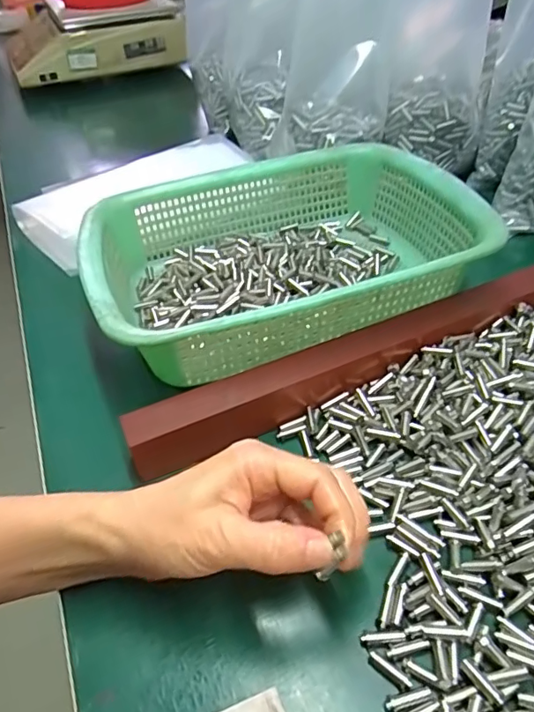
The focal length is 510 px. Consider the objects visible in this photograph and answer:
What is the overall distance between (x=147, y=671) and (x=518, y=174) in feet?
1.683

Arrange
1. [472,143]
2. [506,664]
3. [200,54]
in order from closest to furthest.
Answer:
[506,664], [472,143], [200,54]

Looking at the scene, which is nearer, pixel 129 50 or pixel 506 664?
pixel 506 664

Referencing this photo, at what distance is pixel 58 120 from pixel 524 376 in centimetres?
95.8

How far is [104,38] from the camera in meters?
0.927

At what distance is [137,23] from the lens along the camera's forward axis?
36.79 inches

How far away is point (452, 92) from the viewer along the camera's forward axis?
564 mm

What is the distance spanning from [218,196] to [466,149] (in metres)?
0.292

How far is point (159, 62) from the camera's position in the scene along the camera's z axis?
3.194 ft

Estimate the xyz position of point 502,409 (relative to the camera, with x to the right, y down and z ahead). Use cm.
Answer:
(15.1, 3.4, 32.6)

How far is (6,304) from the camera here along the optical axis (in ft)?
6.334

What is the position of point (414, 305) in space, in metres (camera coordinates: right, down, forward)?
(0.108, -0.037, 0.373)

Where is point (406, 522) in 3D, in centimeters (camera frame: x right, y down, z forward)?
(7.7, 9.2, 28.2)

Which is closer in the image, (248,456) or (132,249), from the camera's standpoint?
(248,456)

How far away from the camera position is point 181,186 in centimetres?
46.8

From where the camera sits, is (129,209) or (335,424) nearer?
(335,424)

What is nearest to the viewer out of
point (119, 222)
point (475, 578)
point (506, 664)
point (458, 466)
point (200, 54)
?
point (506, 664)

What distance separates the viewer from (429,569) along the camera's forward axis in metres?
0.261

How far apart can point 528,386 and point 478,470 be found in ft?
0.255

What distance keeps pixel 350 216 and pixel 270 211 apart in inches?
3.32

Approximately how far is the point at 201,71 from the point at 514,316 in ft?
1.950

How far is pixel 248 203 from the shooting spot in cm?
49.6

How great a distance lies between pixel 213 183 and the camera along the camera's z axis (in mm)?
476
